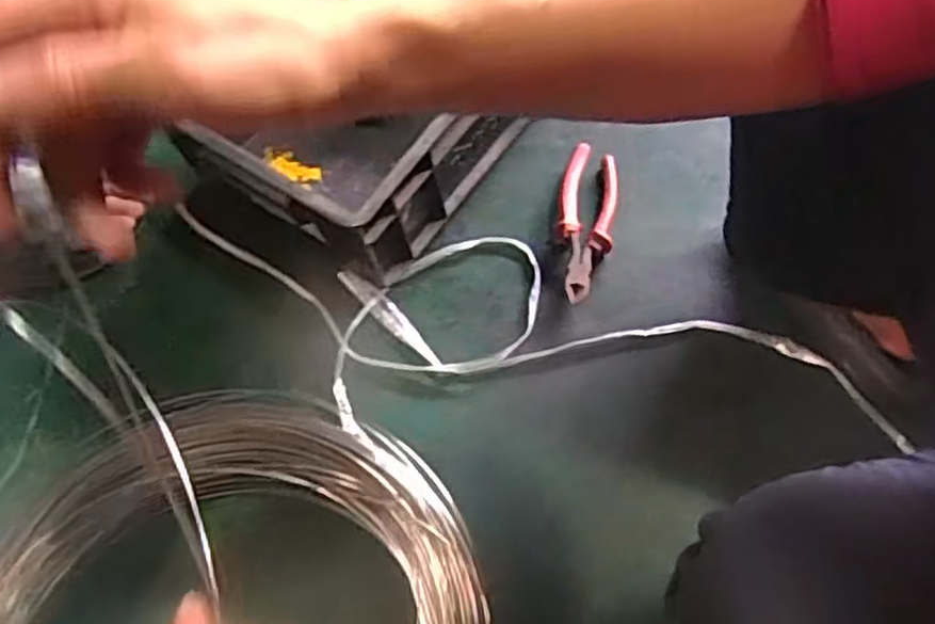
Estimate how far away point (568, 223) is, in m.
0.72
